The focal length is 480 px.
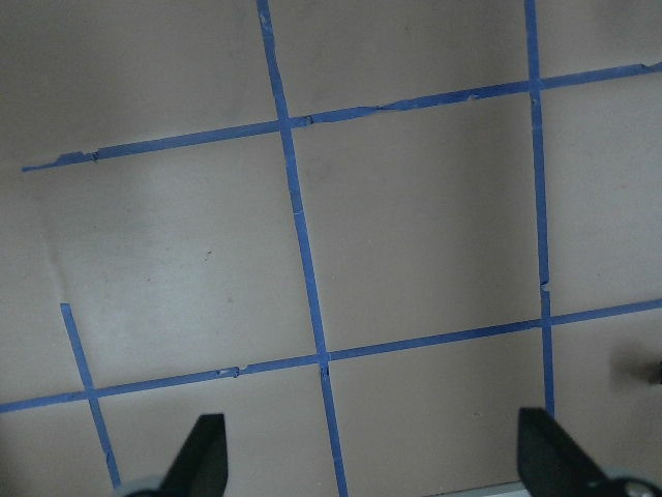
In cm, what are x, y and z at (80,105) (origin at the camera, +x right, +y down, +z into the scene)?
(-23.3, -13.2, 44.3)

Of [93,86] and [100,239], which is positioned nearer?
[93,86]

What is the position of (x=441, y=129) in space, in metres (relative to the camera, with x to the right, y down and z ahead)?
(0.103, -0.113, 0.460)

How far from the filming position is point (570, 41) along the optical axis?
1.462 feet

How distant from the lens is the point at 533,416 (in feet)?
0.451

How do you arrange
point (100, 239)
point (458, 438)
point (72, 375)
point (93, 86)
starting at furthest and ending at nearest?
point (458, 438) → point (72, 375) → point (100, 239) → point (93, 86)

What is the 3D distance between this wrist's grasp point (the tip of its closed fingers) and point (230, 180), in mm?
346

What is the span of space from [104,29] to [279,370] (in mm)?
366

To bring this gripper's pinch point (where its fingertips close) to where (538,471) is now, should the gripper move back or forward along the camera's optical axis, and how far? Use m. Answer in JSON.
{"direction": "back", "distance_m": 0.029}

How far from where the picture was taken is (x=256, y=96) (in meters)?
0.447

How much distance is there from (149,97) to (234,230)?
14.4cm

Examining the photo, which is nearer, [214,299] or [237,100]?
[237,100]

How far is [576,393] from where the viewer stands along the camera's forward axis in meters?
0.530

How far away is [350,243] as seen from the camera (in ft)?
1.581

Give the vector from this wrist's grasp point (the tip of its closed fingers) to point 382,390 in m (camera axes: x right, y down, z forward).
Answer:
(0.041, 0.096, 0.360)

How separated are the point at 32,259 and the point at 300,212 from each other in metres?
0.268

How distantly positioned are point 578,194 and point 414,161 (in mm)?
170

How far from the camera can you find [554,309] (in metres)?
0.506

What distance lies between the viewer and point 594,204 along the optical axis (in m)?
0.482

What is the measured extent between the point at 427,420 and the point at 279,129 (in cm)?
34.8

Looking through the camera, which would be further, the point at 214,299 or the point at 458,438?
the point at 458,438

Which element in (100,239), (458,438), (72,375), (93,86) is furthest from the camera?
(458,438)

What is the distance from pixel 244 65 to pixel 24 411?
427 mm

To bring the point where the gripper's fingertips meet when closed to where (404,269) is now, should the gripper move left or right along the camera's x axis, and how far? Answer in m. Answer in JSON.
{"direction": "right", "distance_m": 0.061}

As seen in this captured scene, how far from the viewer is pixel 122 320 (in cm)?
49.1

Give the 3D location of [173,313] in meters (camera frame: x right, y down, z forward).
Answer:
(-0.163, 0.066, 0.491)

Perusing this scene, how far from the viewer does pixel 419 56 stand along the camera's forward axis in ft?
1.456
